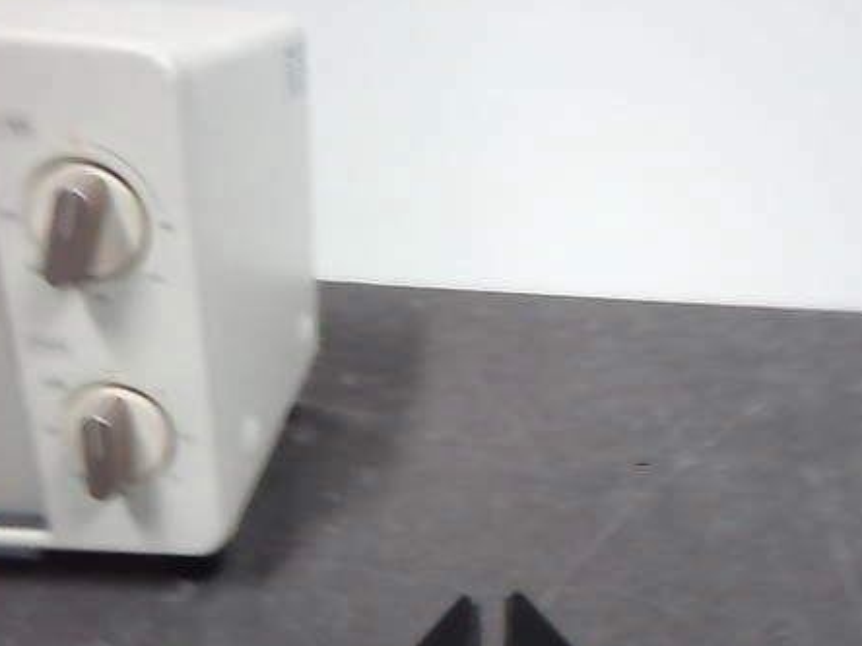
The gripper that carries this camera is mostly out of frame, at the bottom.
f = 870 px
the cream-white toaster oven offset from gripper (L/R): 5.1 inches to the left
the cream-white toaster oven depth (from camera): 11.2 inches
